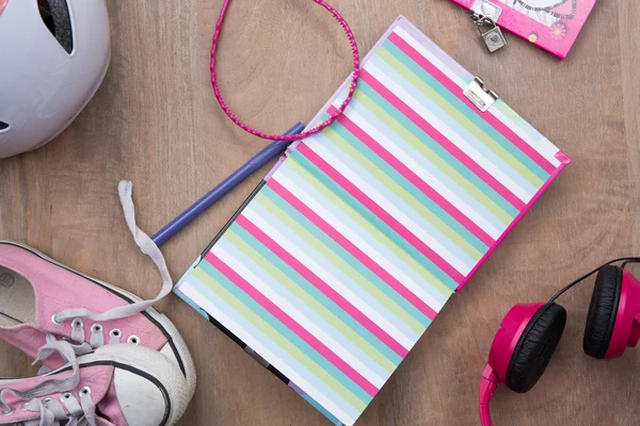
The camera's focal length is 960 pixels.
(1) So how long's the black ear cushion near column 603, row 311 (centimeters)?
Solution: 6.7cm
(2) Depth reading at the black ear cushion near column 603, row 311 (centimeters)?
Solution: 69.6cm
